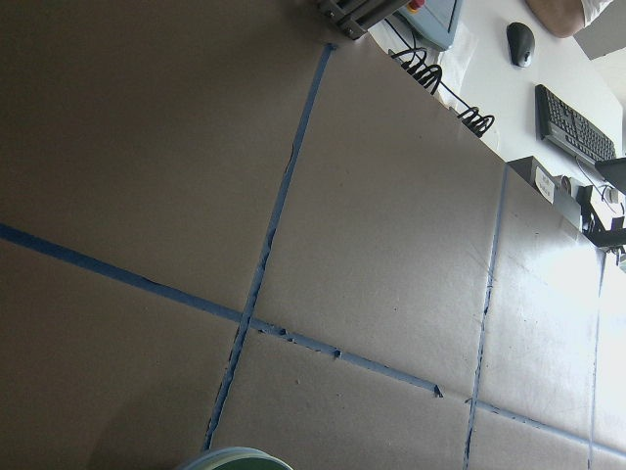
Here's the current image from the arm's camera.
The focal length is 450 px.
### From this vantage point, how far off is the spot at (427, 365)? No need to be exact.
59 cm

### From where the camera is, is the spot at (301, 161) the more distant one compared to the spot at (146, 199)?
yep

### Next, the distance between the spot at (427, 365) and the spot at (301, 161). No need to be exact.
31 cm

### How far is the spot at (516, 194) from me, looking through this camera? No need to be exact.
80 cm

